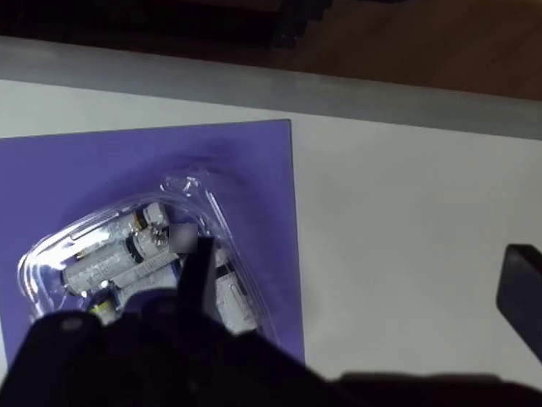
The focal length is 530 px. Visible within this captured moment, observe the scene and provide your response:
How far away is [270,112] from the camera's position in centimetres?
44.6

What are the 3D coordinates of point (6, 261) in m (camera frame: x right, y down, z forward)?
(-0.223, 0.049, 0.444)

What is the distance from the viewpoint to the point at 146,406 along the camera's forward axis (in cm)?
11.8

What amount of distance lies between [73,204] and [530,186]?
0.400 m

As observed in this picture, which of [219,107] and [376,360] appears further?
[376,360]

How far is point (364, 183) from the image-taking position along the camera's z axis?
0.465m

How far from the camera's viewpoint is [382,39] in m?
1.263

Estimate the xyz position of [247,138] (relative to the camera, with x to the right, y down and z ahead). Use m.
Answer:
(-0.020, -0.055, 0.447)

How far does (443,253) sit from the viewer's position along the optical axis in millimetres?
485

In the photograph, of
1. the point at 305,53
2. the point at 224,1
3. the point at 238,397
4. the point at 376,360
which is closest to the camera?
the point at 238,397

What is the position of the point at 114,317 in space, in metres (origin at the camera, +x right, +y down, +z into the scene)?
(-0.129, 0.094, 0.437)

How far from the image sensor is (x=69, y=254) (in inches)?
17.20

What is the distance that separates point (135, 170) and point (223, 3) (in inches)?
33.02

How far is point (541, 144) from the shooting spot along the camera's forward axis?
0.477 meters

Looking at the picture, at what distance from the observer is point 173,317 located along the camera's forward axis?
112 millimetres

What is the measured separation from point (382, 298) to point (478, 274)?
0.300 feet

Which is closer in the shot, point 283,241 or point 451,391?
point 451,391

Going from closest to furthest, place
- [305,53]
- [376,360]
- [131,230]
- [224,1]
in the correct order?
[131,230], [376,360], [224,1], [305,53]

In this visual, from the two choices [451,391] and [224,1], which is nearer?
[451,391]

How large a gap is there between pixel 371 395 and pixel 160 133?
377 mm

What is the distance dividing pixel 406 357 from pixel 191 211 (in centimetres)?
24.2

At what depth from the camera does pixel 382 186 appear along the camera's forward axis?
18.41 inches

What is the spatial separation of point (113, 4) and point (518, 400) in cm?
119.9
